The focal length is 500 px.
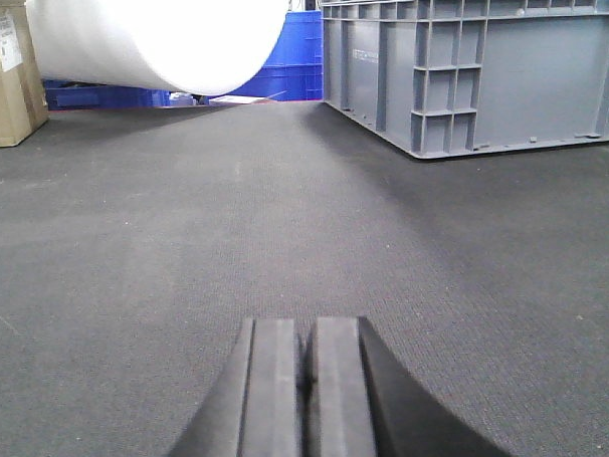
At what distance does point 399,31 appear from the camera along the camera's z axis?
30.29 inches

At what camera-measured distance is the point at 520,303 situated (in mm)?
405

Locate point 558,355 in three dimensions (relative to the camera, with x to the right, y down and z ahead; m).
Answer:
(0.174, 0.087, 0.347)

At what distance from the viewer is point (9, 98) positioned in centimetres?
89.2

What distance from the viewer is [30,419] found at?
0.304 m

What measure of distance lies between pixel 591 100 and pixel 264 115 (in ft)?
2.059

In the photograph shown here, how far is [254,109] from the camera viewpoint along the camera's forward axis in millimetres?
1153

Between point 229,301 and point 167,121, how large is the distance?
2.520ft

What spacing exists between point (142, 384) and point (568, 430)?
26.0 cm

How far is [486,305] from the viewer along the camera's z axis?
40.3cm

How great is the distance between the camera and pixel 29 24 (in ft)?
3.475

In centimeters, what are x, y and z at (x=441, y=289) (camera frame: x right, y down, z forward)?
(11.7, 5.2, 42.7)

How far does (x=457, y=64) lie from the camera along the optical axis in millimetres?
702

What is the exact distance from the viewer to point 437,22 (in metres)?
0.676

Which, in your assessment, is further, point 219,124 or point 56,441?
point 219,124

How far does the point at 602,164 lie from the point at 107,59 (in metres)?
0.919

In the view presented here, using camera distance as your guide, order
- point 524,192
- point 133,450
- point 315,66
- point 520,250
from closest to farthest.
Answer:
point 133,450
point 520,250
point 524,192
point 315,66

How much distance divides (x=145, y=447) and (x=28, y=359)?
0.431 feet

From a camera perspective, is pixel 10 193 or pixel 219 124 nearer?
pixel 10 193

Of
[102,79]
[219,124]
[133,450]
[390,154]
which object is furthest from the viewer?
[102,79]

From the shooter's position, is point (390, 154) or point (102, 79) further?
point (102, 79)

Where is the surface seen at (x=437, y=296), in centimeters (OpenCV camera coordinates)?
(11.1, 5.7, 41.8)

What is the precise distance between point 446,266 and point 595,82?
0.495 meters
